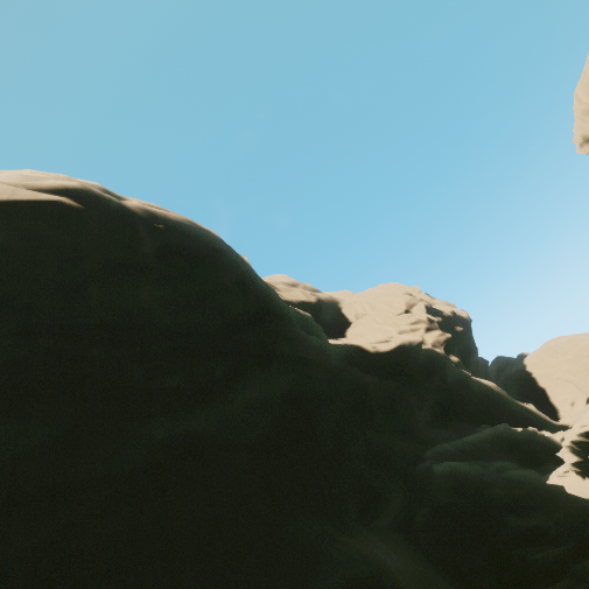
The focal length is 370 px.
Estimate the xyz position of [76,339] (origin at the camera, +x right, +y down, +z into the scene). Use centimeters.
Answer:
(-1063, 224, 1835)

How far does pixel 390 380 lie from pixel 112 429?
80.7 feet

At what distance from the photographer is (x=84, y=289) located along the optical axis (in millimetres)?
20801

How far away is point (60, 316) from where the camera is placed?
1957 centimetres

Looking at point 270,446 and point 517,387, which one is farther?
point 517,387

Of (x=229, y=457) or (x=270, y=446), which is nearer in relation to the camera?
(x=229, y=457)

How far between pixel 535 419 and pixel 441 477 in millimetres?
27325

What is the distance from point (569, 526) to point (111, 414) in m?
23.5

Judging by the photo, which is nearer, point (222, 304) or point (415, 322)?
point (222, 304)

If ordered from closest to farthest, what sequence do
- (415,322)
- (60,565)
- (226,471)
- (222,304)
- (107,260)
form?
1. (60,565)
2. (226,471)
3. (107,260)
4. (222,304)
5. (415,322)

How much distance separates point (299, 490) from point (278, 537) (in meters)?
3.74

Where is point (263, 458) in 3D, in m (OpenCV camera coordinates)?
(-1.82, 9.67, 21.69)

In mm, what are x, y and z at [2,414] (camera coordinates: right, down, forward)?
(-10749, 4451, 13843)

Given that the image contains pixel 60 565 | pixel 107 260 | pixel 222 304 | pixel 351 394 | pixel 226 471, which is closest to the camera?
pixel 60 565

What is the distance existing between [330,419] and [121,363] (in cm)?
1480

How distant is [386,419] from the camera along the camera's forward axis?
103 ft

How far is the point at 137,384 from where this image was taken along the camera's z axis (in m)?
19.5

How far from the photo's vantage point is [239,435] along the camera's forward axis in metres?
22.5

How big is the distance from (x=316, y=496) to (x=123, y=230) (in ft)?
66.0

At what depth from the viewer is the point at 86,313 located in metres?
20.7

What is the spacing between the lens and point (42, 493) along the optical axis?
45.5 ft

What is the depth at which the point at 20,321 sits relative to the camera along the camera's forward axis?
17973 mm

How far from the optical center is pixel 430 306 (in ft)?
206
